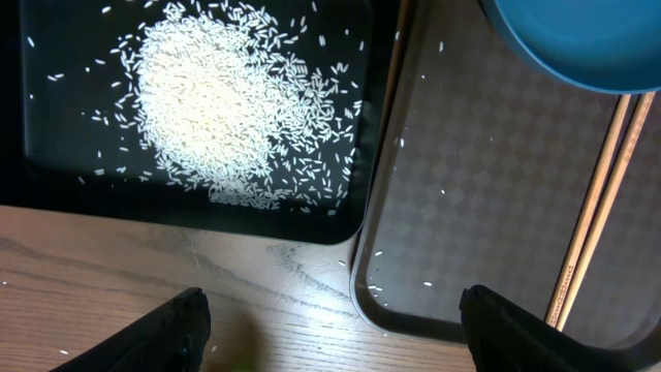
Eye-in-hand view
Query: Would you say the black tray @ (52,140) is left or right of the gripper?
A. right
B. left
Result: B
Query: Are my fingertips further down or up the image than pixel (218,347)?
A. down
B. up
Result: B
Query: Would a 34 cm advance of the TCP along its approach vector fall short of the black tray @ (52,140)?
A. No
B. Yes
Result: A
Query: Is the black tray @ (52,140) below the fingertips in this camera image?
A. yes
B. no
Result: B
